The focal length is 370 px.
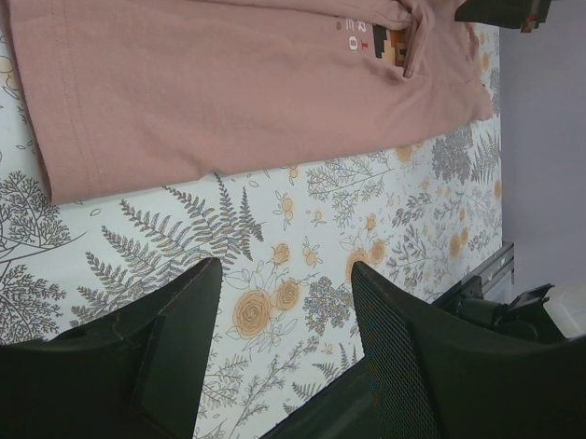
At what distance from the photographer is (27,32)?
18.6 centimetres

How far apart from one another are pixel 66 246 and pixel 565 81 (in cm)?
79.8

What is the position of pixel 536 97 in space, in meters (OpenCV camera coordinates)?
(0.451, -0.227, 0.680)

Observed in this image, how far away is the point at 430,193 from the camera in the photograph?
51.7 cm

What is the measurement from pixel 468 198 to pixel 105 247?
0.570 meters

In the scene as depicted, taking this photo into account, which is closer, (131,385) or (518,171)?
(131,385)

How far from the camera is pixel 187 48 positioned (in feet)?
0.816

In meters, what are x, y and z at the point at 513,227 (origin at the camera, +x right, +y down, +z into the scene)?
(0.463, 0.018, 0.768)

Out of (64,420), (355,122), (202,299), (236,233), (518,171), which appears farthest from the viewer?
(518,171)

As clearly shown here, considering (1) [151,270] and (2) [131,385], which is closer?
(2) [131,385]

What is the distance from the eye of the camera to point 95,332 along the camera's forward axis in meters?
0.073

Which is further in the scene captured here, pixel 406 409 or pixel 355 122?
pixel 355 122

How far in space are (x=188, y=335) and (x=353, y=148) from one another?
0.304 m

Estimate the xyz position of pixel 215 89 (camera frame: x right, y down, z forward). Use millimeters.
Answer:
(-56, -94, 263)

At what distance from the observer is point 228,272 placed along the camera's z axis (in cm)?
28.6

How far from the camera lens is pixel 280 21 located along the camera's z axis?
30.7 cm

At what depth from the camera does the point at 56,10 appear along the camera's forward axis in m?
0.196

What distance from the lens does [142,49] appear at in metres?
0.229

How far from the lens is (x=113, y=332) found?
0.241 feet

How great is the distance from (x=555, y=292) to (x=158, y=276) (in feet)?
1.665

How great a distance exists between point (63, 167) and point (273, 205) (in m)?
0.162

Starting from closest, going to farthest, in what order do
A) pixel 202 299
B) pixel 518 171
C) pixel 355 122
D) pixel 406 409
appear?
pixel 406 409
pixel 202 299
pixel 355 122
pixel 518 171

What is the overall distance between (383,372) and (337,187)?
0.286 meters
